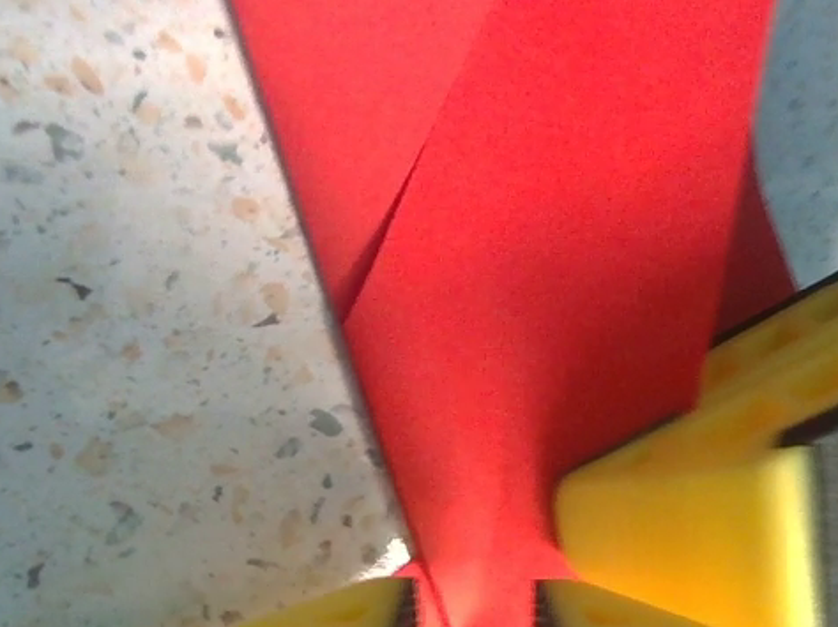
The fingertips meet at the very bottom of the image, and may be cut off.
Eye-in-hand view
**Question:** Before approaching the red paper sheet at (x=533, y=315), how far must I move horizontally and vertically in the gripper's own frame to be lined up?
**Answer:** Move the gripper 0.8 cm to the right and 3.1 cm up.

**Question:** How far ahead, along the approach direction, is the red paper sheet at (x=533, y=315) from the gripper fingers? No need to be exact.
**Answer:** About 1 inch.

